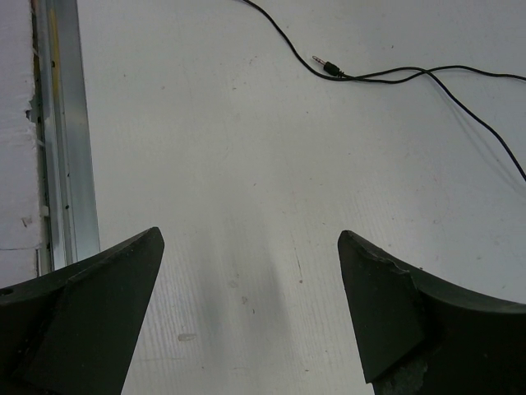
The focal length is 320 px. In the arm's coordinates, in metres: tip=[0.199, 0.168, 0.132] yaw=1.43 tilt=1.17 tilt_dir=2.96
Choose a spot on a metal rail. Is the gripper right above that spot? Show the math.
Metal rail: at (62, 123)
Spot straight below the gripper: (242, 262)
Gap right in the image ≈ -0.163 m
Gap up in the image ≈ 0.120 m
Image right, in the arm's axes = (cos(yaw), sin(yaw)) = (cos(1.43), sin(1.43)) = (0.140, 0.990)
Image up, in the arm's axes = (-sin(yaw), cos(yaw)) = (-0.990, 0.140)
Move = gap right × image right + gap up × image up = -0.163 × (0.140, 0.990) + 0.120 × (-0.990, 0.140) = (-0.142, -0.145) m
Goal = tip + move = (0.199, 0.168) + (-0.142, -0.145) = (0.057, 0.023) m
Distance to move = √((-0.142)² + (-0.145)²) = 0.203 m
Lined up (within 0.02 m)? 0.203 ≥ 0.02, so no
